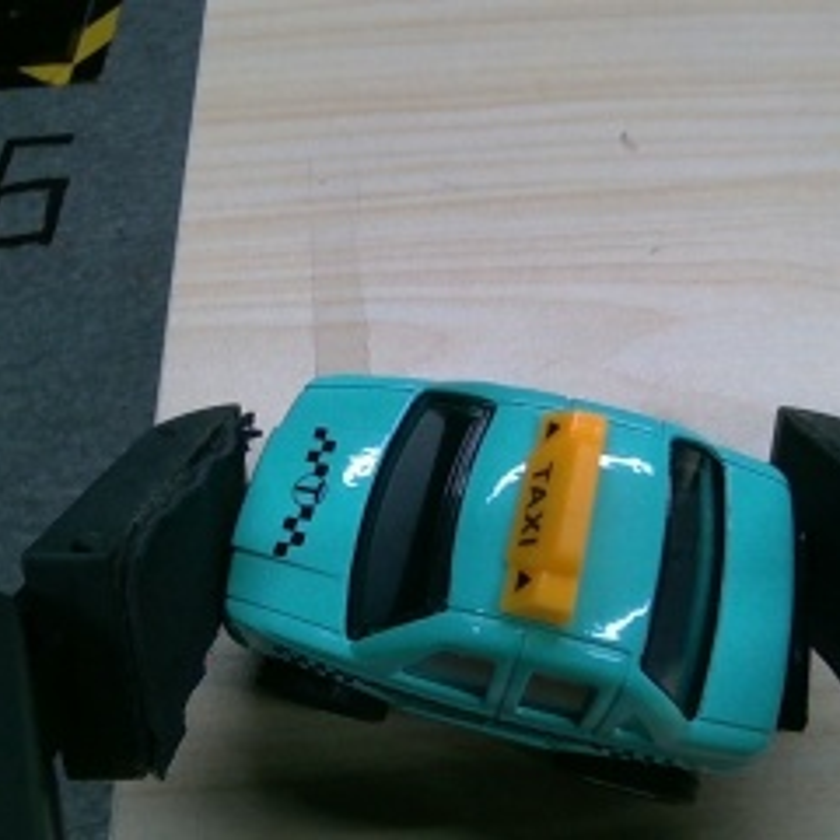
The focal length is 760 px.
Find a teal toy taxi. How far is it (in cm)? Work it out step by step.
Pixel: (512, 551)
Edges: (246, 504), (789, 625)
Size in pixels = sqrt((789 - 246)^2 + (625 - 504)^2) = 556 px
Real size ≈ 5.6 cm
Depth = focal length * real size / size in pixels = 760 * 5.6 / 556 = 7.7 cm
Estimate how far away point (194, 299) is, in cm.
14.1
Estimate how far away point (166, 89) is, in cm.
113.4
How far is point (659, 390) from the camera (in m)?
0.128
